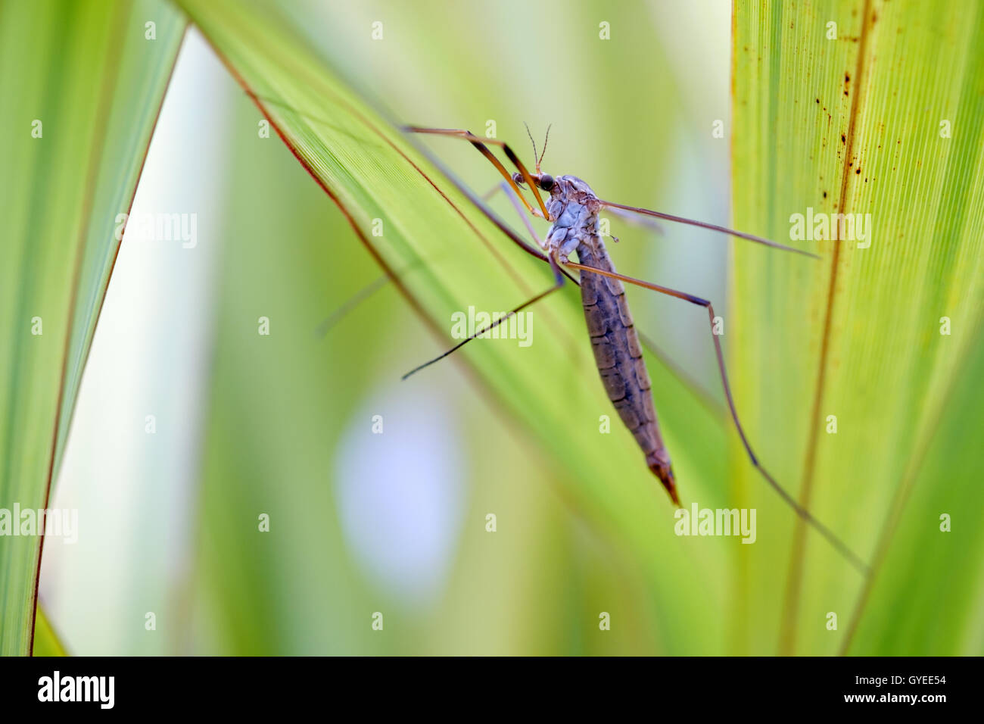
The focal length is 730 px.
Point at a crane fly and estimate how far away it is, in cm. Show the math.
Location: (602, 295)
Opposite edges: (243, 84), (863, 572)
Size in the image = √((863 - 243)² + (572 - 84)²) = 789 px
Physical size ≈ 5.0 cm
Distance = focal length · physical size / size in the image = 730 · 5.0 / 789 = 4.6 cm
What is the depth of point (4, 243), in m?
0.036
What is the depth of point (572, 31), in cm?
4.7
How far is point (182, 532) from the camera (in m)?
0.043
